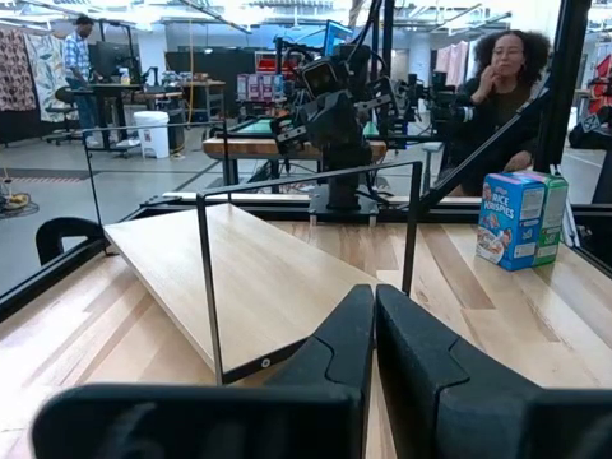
estimated depth of the spot at (51, 254): 64.4 cm
spatial distance the spot at (51, 254) to the spot at (399, 255): 52.0 cm
straight-line distance the spot at (339, 167) to the spot at (58, 128): 511.3 cm
straight-line distance the spot at (68, 126) to the spot at (88, 274): 506.5 cm
the spot at (88, 274) depth from viewpoint: 57.0 cm
the spot at (399, 255) depth estimate: 61.1 cm
farther of the spot at (68, 126) and the spot at (339, 167): the spot at (68, 126)
